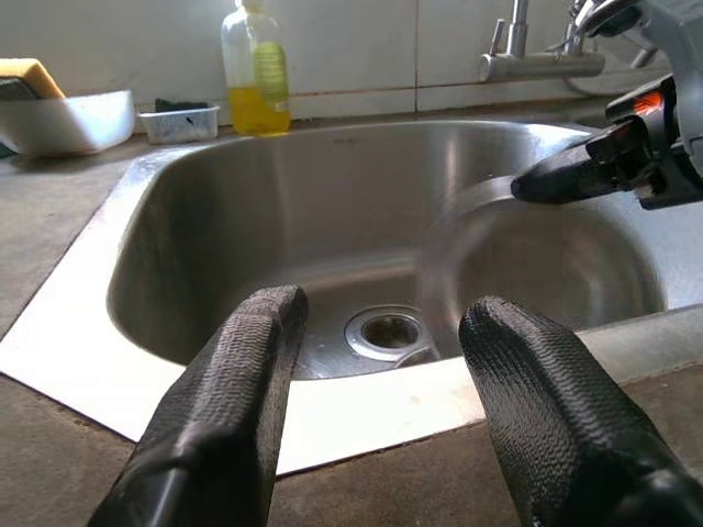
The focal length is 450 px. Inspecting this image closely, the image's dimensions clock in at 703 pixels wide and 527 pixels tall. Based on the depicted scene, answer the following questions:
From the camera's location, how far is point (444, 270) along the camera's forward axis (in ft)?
0.909

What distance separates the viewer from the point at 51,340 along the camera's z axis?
15.4 cm

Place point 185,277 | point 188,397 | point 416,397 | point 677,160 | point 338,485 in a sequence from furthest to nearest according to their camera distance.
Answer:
point 185,277 > point 677,160 > point 416,397 > point 338,485 > point 188,397

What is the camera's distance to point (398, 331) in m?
0.512

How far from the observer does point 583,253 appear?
259mm

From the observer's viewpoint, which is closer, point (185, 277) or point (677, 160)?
point (677, 160)

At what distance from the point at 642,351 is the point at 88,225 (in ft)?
0.907

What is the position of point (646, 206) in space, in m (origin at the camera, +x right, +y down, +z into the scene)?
(0.142, -0.027, 0.218)

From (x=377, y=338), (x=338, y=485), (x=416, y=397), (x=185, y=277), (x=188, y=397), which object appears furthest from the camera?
(x=377, y=338)

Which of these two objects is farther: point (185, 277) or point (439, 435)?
point (185, 277)

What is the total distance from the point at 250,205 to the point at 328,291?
0.466 feet

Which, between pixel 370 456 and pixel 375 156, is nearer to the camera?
pixel 370 456

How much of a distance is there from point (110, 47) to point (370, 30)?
0.982 feet

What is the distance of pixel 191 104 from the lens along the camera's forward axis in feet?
1.674

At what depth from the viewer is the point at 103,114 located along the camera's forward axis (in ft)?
1.397

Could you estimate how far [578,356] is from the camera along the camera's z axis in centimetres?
7.0

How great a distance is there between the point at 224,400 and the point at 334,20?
0.571 m

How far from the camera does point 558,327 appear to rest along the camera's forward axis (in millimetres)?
78

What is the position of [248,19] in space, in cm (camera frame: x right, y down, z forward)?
(-11.1, -25.3, 46.4)

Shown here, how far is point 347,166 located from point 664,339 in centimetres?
44.1

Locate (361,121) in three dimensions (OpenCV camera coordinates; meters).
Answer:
(0.007, -0.176, 0.560)

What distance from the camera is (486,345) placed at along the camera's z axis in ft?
0.306

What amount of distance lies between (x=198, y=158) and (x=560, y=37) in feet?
1.711
